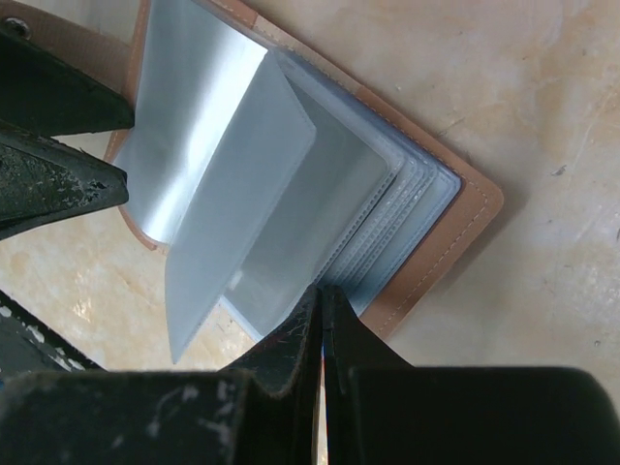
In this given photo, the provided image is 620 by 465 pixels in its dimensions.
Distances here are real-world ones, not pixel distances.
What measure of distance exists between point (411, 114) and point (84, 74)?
13.4 centimetres

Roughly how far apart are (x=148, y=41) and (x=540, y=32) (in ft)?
0.475

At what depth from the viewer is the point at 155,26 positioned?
0.560ft

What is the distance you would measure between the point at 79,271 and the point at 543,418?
25.3 cm

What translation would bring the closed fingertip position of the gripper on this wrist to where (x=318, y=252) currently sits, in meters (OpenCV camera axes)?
(-0.002, -0.014, 0.002)

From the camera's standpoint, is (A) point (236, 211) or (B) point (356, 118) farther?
(A) point (236, 211)

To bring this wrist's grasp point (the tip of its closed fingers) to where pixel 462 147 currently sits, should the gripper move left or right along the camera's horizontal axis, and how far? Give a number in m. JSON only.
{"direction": "right", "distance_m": 0.042}

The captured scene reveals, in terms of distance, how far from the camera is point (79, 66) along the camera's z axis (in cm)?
19.3

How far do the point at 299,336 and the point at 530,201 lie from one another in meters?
0.081

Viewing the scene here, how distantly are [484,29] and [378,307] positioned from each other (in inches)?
3.68

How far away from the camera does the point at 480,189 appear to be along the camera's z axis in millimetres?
125

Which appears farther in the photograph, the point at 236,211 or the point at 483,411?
the point at 236,211

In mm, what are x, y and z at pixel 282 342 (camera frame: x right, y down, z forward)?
(-6, 24, 92)

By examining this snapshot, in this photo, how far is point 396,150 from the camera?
0.131 m

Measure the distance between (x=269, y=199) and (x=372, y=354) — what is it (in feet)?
0.279

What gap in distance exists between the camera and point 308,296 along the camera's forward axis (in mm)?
128

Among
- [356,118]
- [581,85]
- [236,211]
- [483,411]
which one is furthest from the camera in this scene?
[236,211]

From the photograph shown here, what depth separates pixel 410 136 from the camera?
135 mm

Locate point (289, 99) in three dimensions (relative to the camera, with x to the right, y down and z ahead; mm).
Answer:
(-7, -46, 146)

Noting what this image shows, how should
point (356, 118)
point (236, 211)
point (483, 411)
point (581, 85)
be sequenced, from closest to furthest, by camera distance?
point (483, 411) → point (581, 85) → point (356, 118) → point (236, 211)

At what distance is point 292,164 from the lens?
0.149m

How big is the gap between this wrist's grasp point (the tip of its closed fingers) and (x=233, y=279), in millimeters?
43

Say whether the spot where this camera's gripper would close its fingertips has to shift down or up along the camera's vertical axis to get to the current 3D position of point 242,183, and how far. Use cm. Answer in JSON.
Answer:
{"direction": "up", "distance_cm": 4.0}

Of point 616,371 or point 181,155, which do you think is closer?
point 616,371

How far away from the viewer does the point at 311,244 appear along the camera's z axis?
0.497ft

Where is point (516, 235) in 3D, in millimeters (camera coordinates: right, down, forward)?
(65, 1, 127)

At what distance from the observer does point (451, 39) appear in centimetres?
12.4
